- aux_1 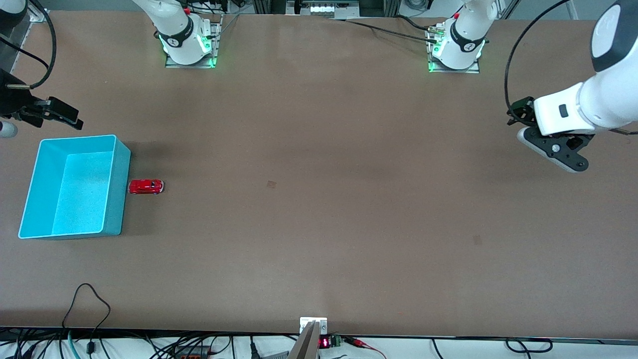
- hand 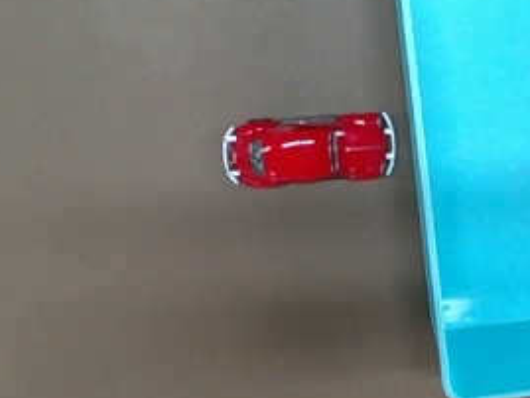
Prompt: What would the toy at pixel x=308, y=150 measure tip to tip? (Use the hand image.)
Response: 11.6 cm.

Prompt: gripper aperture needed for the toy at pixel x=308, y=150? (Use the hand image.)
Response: 4.2 cm.

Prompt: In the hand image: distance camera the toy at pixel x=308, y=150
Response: 49.7 cm.

